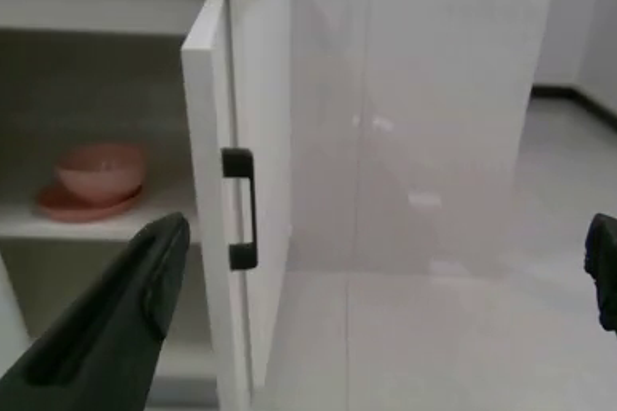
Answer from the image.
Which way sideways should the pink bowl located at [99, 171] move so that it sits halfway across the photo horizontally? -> right
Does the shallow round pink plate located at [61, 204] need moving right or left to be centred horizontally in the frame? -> right
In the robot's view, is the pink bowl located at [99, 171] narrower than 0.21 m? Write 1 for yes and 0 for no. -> 1
